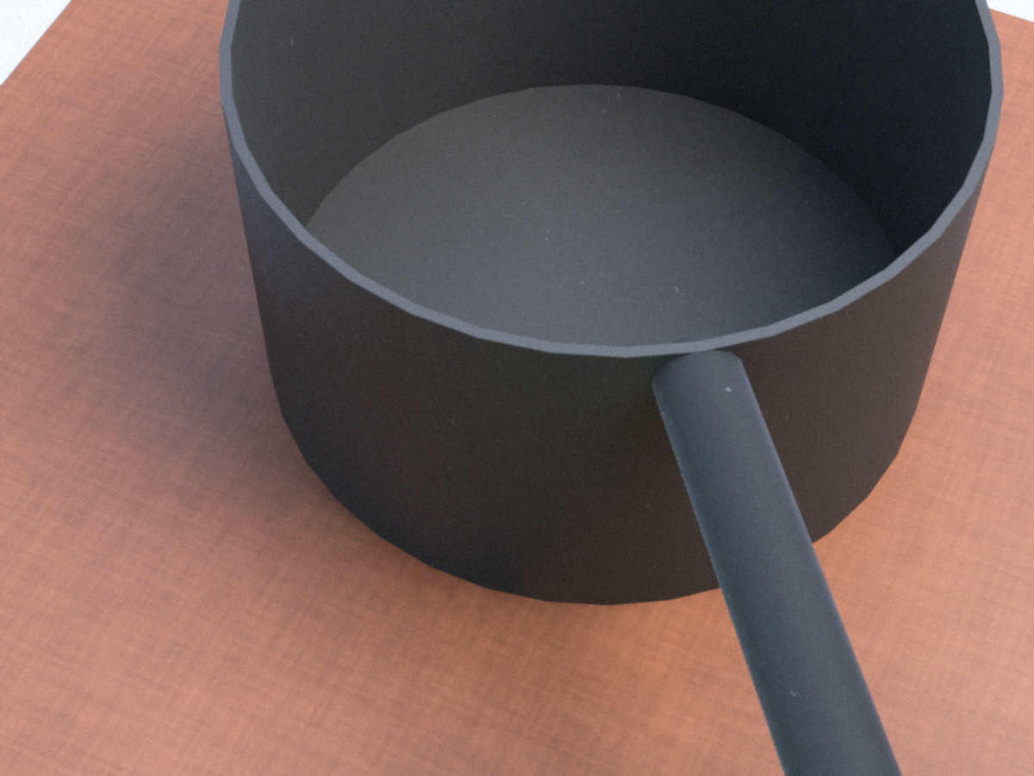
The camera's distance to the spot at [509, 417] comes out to 549 mm.
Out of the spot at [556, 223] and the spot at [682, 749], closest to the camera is the spot at [682, 749].
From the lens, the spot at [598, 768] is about 587 mm away.
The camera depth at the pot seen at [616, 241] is 688 mm.
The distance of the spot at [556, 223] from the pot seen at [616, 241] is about 20 mm.
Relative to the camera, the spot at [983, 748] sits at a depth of 591 mm.
